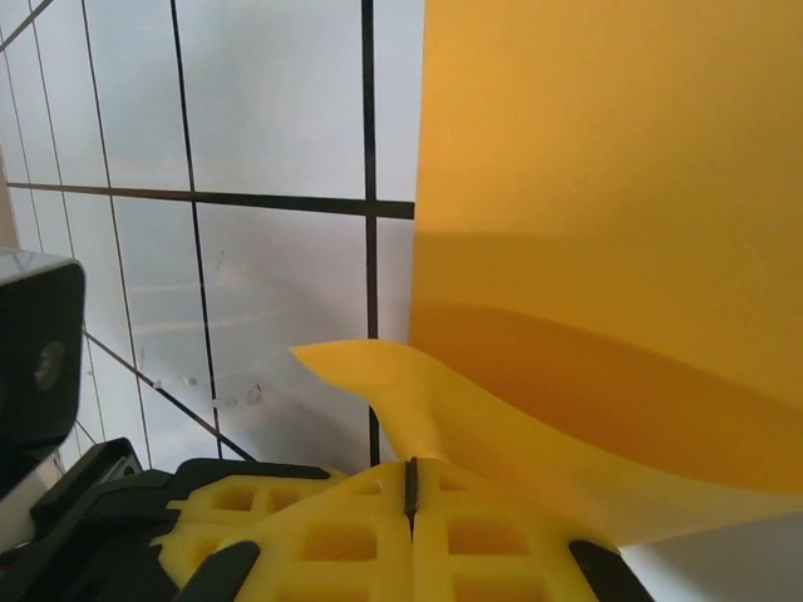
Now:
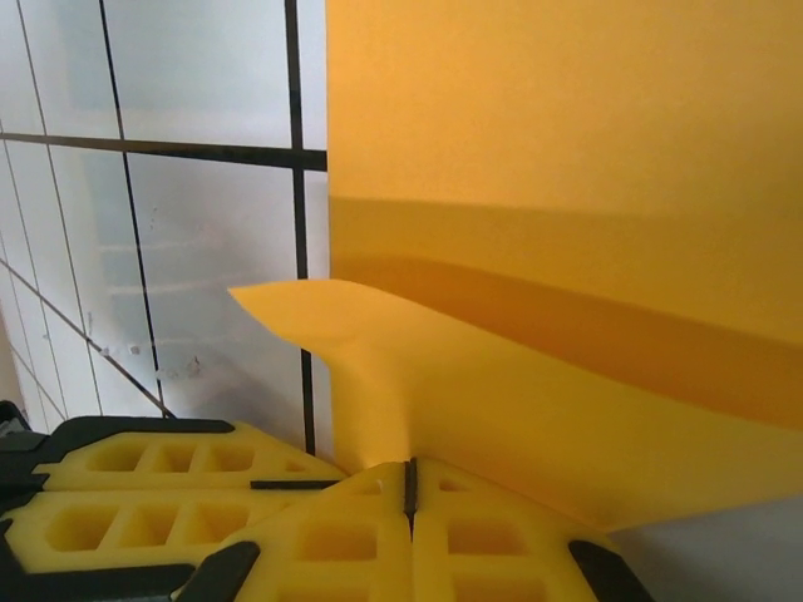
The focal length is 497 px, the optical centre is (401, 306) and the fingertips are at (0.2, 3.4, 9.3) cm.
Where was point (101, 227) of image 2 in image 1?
[161, 270]
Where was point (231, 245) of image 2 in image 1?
[300, 284]
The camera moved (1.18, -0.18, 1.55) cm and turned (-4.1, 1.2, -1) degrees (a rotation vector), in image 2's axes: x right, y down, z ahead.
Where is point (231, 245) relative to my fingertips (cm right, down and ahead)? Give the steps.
Match in image 1: (300, 284)
Lens distortion: small
With the camera's turn undone = (300, 284) rotated by (4.1, -1.2, 1) degrees = (289, 246)
Shift in x = 289 − 231 = 58 px
Pixels from centre = 289 − 401 = -112 px
Depth = (focal length × move right − pixels from centre × move ahead) ÷ shift = (497 × 1.18 − (-112) × 1.55) ÷ 58 = (586.46 − (-173.6)) ÷ 58 = 760.06 ÷ 58 = 13.1 cm
Right of the camera = (x − centre x) × depth ÷ focal length = (231 − 401) × 13.1 ÷ 497 = -4.5 cm
Down from the camera = (y − centre y) × depth ÷ focal length = (245 − 306) × 13.1 ÷ 497 = -1.6 cm
From the fingertips = (right, down, depth) − fingertips = (-4.5, -1.6, 13.1) − (0.2, 3.4, 9.3) = (-4.7, -5.0, 3.8) cm
Is that point where the fingertips would close? no
